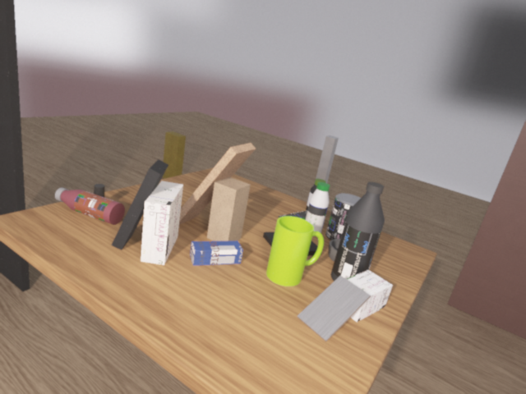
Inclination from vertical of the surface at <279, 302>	90°
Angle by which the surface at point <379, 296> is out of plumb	1°
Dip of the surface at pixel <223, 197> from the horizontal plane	90°
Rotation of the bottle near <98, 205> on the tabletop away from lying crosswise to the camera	20°
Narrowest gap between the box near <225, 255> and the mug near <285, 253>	5 cm
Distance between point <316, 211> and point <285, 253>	25 cm
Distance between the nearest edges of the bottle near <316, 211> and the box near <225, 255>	23 cm
